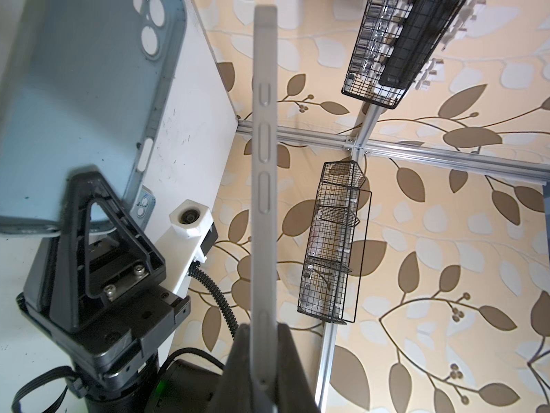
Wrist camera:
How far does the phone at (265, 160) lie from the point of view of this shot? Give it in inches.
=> 3 inches.
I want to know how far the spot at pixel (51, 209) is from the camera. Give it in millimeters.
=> 114 millimeters.
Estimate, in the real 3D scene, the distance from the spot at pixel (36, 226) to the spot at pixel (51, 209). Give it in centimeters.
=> 1 centimeter.
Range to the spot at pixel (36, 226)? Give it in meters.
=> 0.11 meters.
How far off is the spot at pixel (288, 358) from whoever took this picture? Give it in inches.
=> 3 inches.
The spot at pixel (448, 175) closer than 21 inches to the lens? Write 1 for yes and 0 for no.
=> 0
